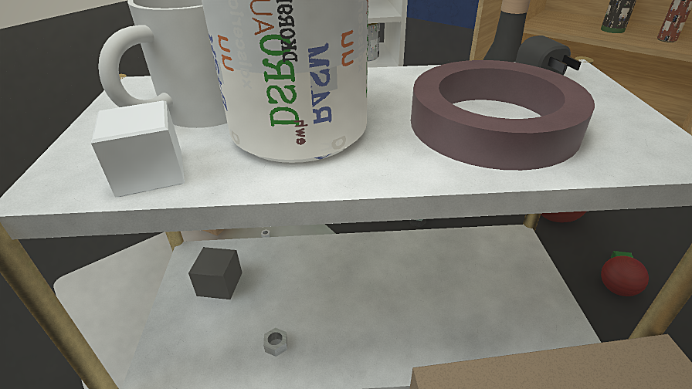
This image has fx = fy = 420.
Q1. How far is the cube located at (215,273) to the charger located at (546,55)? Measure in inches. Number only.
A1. 13.1

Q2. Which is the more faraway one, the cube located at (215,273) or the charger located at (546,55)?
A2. cube

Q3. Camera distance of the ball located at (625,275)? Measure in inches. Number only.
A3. 16.0

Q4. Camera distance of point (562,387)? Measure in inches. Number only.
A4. 10.7

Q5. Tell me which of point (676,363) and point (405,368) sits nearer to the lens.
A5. point (676,363)

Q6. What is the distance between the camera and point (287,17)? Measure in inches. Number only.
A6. 7.6

